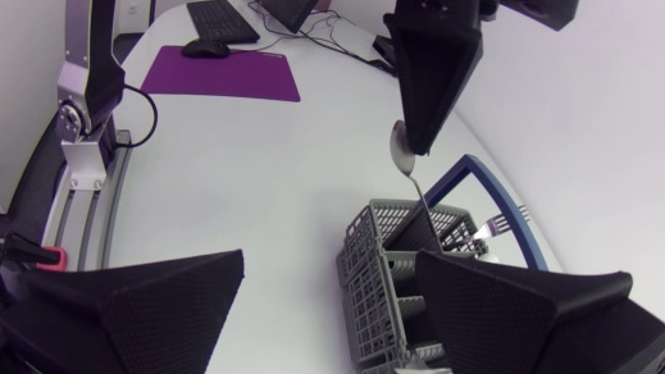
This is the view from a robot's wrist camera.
pixel (373, 30) distance from viewpoint (cm) = 137
distance from camera to pixel (194, 182) (cm) = 38
pixel (218, 206) to pixel (386, 165) dist (cm) = 33
